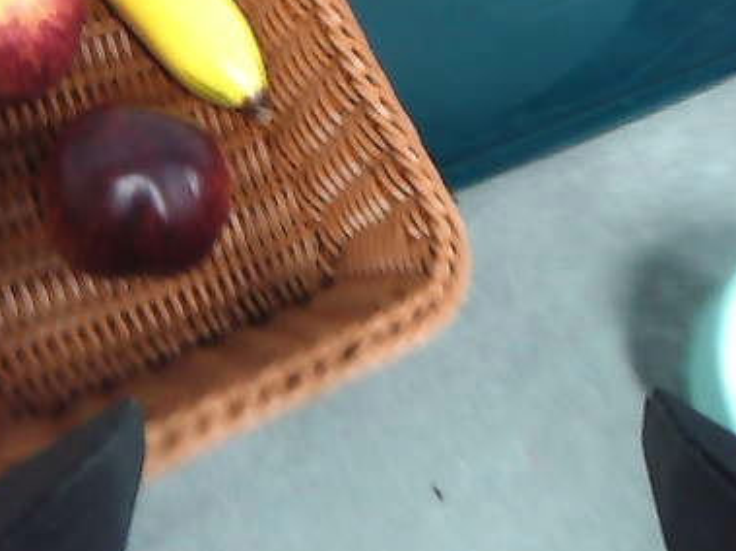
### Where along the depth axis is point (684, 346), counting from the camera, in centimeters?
40 centimetres

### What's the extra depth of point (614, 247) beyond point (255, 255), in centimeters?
6 centimetres

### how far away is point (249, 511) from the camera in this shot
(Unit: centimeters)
33 centimetres

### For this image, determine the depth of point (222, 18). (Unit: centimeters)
32 centimetres

